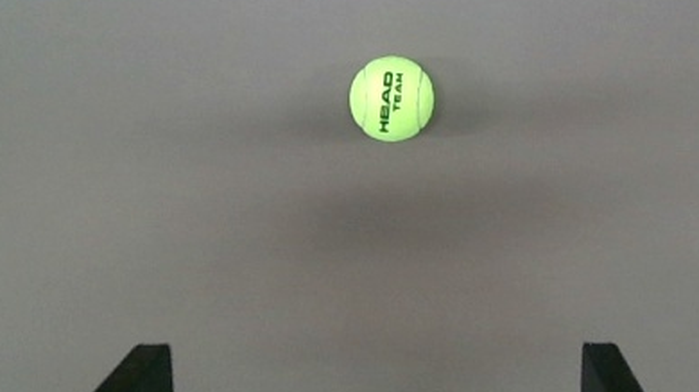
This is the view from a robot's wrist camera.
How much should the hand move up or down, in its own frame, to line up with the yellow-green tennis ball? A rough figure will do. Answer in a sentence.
Offset is 3 centimeters up.

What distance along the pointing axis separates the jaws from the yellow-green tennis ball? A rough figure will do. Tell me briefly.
About 36 centimeters along the axis.

